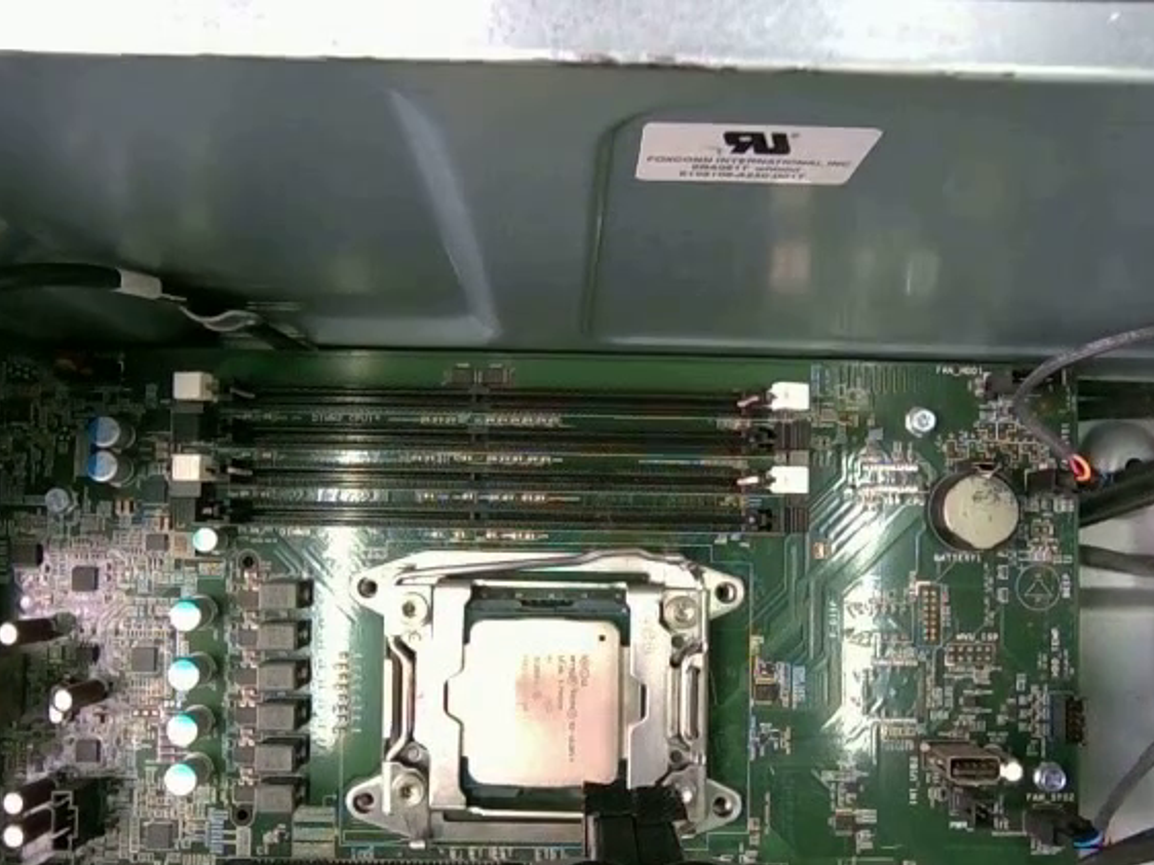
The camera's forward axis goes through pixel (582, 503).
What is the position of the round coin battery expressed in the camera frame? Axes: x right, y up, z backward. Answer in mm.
(103, -1, -211)
